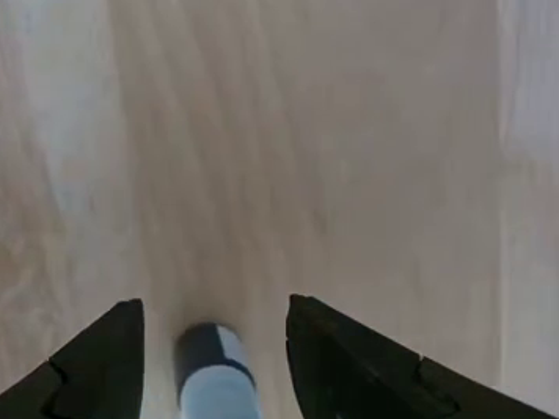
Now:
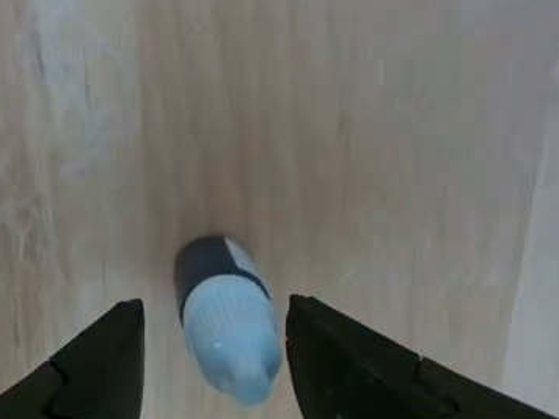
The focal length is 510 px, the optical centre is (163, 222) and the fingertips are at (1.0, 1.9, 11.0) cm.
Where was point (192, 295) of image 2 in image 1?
[187, 384]
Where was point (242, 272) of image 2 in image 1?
[231, 362]
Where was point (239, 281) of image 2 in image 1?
[228, 372]
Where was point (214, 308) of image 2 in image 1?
[206, 398]
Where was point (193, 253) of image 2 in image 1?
[190, 341]
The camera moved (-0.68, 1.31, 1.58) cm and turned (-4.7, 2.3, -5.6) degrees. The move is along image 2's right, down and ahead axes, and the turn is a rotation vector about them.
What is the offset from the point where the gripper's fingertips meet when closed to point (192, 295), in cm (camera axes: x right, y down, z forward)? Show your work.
Match in image 1: (187, 384)
Lens distortion: small
Corrected for the turn = (187, 384) rotated by (4.7, -2.3, 5.6) degrees = (153, 340)
Parallax in y = 340 − 295 = 45 px
Pixels from centre = 340 − 222 = 118 px
Depth = (focal length × move down − pixels from centre × move ahead) ÷ parallax = (510 × 1.31 − 118 × 1.58) ÷ 45 = (668.1 − 186.44) ÷ 45 = 481.66 ÷ 45 = 10.7 cm
Right of the camera = (x − centre x) × depth ÷ focal length = (192 − 163) × 10.7 ÷ 510 = 0.6 cm
Down from the camera = (y − centre y) × depth ÷ focal length = (295 − 222) × 10.7 ÷ 510 = 1.5 cm
Offset = (right, down, depth) − fingertips = (0.6, 1.5, 10.7) − (1.0, 1.9, 11.0) = (-0.4, -0.4, -0.3) cm
Would closing now pinch that exact spot? yes
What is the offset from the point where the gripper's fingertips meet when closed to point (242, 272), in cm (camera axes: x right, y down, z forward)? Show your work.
Match in image 1: (231, 362)
Lens distortion: small
Corrected for the turn = (231, 362) rotated by (4.7, -2.3, 5.6) degrees = (198, 322)
Parallax in y = 322 − 272 = 50 px
Pixels from centre = 322 − 222 = 100 px
Depth = (focal length × move down − pixels from centre × move ahead) ÷ parallax = (510 × 1.31 − 100 × 1.58) ÷ 50 = (668.1 − 158) ÷ 50 = 510.1 ÷ 50 = 10.2 cm
Right of the camera = (x − centre x) × depth ÷ focal length = (242 − 163) × 10.2 ÷ 510 = 1.6 cm
Down from the camera = (y − centre y) × depth ÷ focal length = (272 − 222) × 10.2 ÷ 510 = 1.0 cm
Offset = (right, down, depth) − fingertips = (1.6, 1.0, 10.2) − (1.0, 1.9, 11.0) = (0.6, -0.9, -0.8) cm
Would closing now pinch that exact spot? maybe
